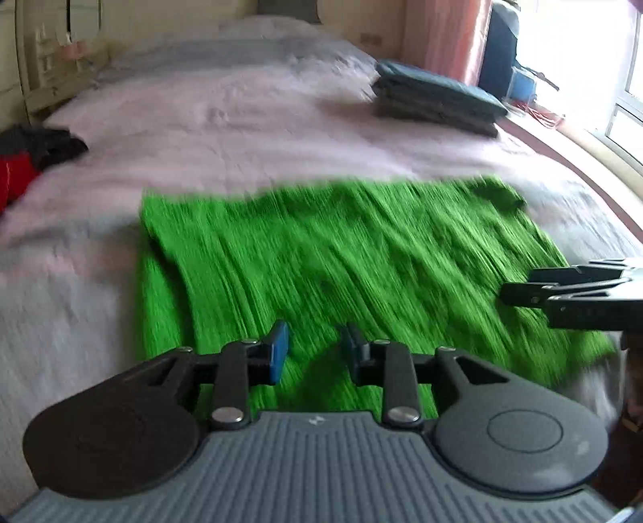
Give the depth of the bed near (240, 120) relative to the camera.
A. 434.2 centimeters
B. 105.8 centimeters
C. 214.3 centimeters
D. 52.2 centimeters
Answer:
D
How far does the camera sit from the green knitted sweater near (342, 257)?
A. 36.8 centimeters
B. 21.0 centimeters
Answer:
B
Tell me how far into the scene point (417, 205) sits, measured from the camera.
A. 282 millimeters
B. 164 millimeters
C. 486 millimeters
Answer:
A
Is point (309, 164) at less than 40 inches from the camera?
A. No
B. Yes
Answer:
B
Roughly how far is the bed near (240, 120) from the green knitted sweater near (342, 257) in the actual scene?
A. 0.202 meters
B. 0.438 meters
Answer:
B
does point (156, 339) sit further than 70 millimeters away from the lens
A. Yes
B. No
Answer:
A
